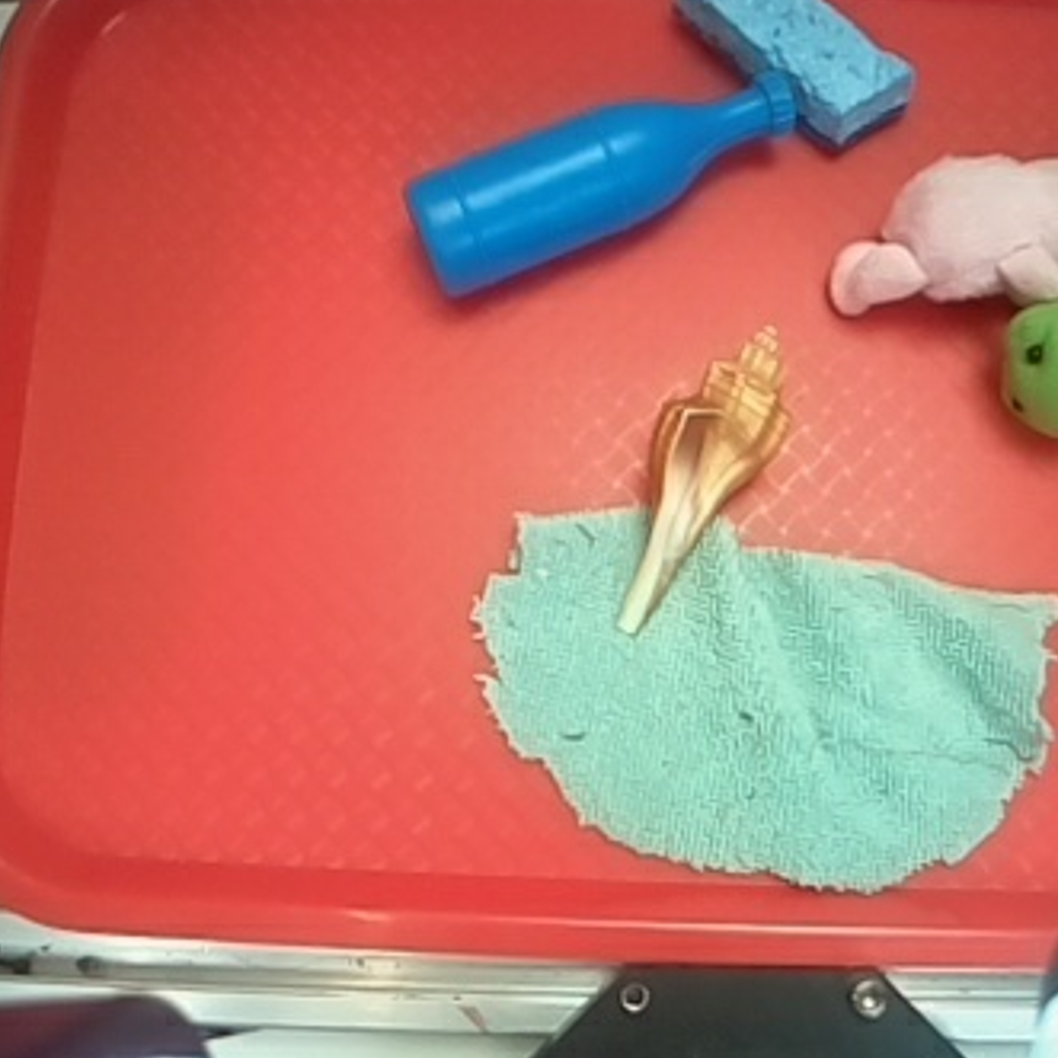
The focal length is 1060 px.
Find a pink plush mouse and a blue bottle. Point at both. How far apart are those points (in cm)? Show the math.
Pink plush mouse: pixel (976, 225), depth ≈ 26.4 cm
Blue bottle: pixel (570, 183), depth ≈ 27.1 cm
Difference in the image plane ≈ 10.4 cm
Depth difference = 27.1 − 26.4 = 0.7 cm
Distance = √(difference in the image plane² + depth difference²) = √(10.4² + 0.7²) = 10.4 cm
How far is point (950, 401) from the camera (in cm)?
29.2
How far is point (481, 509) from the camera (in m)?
0.285
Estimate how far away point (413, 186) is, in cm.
26.9
